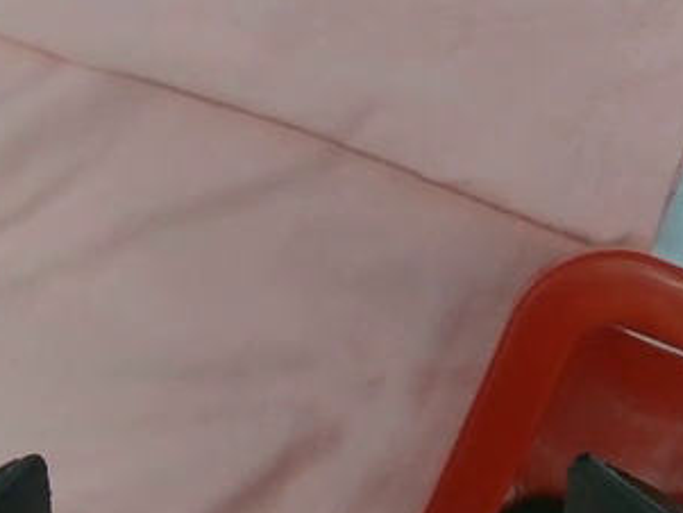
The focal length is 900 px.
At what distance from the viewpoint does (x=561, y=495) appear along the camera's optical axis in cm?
25.0

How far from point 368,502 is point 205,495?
5.1cm

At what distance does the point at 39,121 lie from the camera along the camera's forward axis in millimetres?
268

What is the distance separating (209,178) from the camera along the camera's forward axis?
0.26m

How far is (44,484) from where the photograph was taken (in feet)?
0.46

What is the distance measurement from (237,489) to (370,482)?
4.2 cm

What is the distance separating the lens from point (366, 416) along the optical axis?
260 millimetres

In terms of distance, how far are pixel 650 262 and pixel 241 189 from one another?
0.415ft

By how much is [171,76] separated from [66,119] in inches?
1.36

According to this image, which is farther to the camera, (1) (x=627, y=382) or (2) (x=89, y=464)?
(2) (x=89, y=464)

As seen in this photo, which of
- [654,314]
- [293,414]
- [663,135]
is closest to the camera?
[654,314]

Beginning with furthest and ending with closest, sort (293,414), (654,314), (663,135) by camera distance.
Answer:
(293,414), (663,135), (654,314)

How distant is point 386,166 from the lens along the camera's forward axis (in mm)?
255

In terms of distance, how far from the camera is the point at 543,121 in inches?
9.73

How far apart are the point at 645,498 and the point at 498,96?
150 mm

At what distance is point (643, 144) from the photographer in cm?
24.4

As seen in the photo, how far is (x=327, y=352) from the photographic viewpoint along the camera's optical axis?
10.27 inches

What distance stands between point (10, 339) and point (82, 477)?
49mm

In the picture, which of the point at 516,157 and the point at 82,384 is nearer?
the point at 516,157

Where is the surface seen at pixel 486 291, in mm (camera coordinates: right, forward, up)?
(40, 252, -10)

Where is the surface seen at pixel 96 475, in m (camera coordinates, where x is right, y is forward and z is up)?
(-0.078, 0.276, -0.069)

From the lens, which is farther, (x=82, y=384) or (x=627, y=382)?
(x=82, y=384)

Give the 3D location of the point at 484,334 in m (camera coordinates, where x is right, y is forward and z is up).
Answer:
(0.040, 0.253, -0.022)
